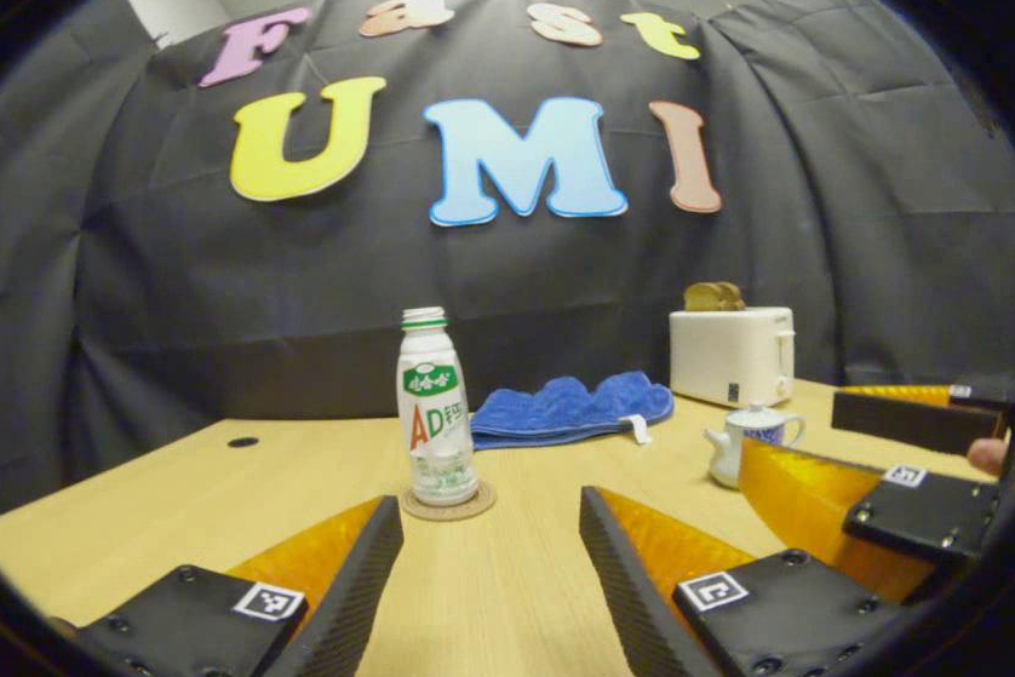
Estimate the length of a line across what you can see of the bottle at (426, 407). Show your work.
Real size ≈ 6.1 cm
Opposite edges: (398, 411), (467, 402)
Size in pixels = √((467 − 398)² + (411 − 402)²) = 70 px
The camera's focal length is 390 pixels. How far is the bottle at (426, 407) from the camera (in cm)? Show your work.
Depth = focal length × real size / size in pixels = 390 × 6.1 / 70 = 34.0 cm
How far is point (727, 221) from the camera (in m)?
0.681
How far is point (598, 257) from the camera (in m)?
0.677
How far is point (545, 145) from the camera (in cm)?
66.3
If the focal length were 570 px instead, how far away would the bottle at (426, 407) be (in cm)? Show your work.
Depth = focal length × real size / size in pixels = 570 × 6.1 / 70 = 49.7 cm
